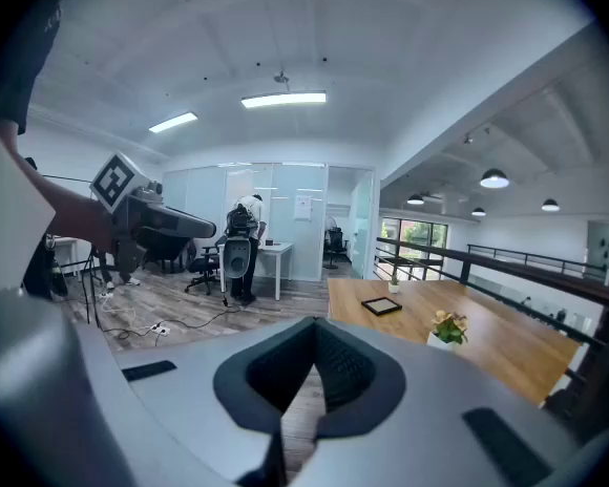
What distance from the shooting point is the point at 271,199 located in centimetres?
306.7

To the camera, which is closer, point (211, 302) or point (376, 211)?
point (211, 302)

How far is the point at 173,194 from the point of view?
3184 mm

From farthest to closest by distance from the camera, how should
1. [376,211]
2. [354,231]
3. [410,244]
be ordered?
[354,231], [376,211], [410,244]

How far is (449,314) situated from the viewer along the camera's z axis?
31.3 centimetres

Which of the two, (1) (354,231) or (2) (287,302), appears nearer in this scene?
(2) (287,302)

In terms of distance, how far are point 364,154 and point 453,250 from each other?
2.484 m

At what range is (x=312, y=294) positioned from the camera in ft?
8.274

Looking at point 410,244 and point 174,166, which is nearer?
point 410,244

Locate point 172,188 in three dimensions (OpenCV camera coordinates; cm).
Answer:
(-325.1, -133.0, 317.9)

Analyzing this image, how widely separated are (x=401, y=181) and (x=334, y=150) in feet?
10.300

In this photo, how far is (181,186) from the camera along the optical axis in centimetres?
315.6

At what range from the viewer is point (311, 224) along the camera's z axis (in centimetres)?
304.3

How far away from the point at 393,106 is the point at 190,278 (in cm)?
484.4

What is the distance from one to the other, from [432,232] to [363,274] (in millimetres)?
4330

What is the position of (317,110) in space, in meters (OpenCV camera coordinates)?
(0.214, -2.530, 2.476)

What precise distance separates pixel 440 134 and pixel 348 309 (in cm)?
185.2

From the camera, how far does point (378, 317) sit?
0.555 metres

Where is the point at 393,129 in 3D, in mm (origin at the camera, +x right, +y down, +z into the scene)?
(1556, -2044, 2205)

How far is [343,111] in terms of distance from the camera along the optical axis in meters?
2.411

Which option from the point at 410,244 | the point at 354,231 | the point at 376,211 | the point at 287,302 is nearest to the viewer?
the point at 410,244

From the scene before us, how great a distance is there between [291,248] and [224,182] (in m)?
2.018

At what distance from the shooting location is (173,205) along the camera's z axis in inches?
125.86
